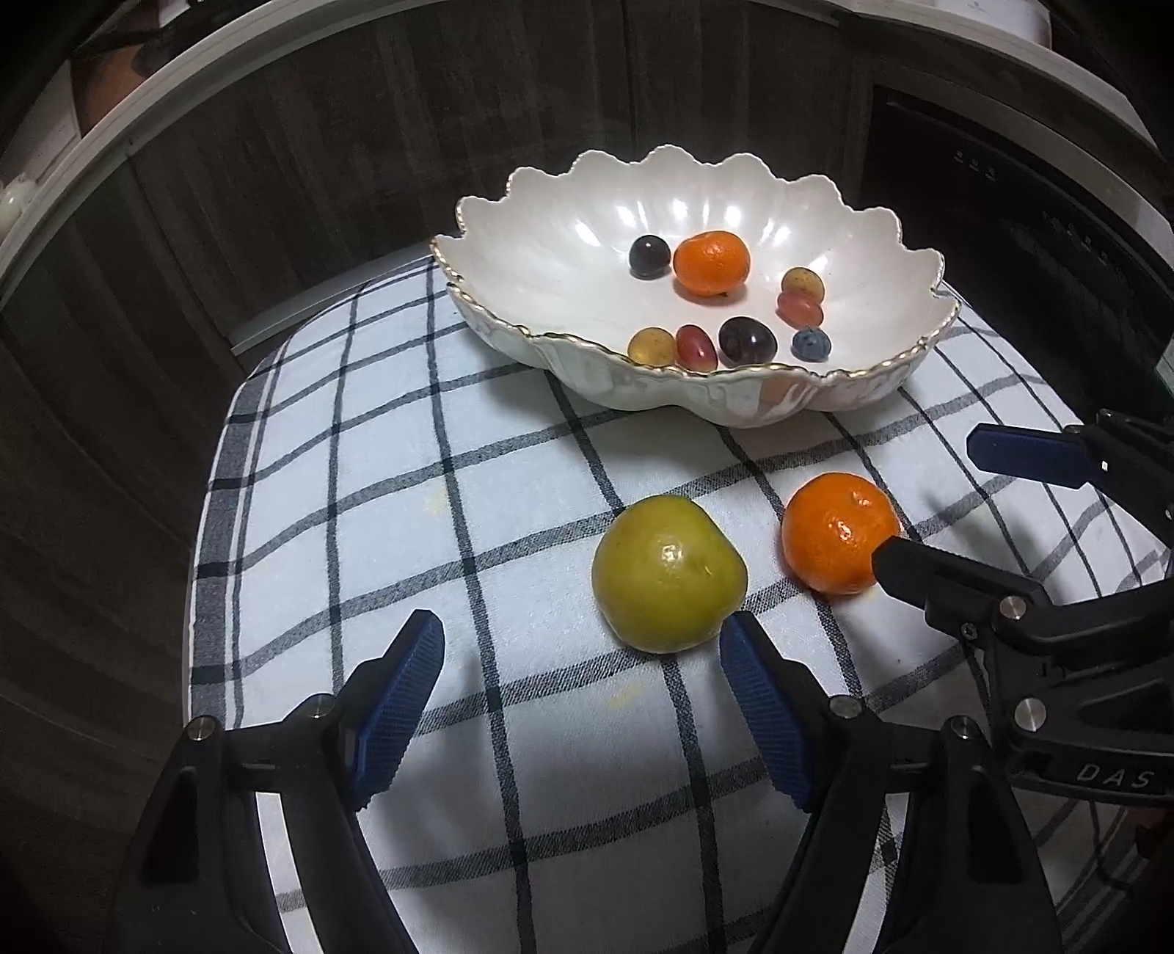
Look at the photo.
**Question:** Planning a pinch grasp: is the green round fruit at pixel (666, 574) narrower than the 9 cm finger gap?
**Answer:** yes

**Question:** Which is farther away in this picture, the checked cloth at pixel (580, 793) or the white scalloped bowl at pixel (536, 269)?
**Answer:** the white scalloped bowl

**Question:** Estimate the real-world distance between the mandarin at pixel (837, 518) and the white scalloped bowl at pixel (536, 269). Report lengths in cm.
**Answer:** roughly 22.8 cm

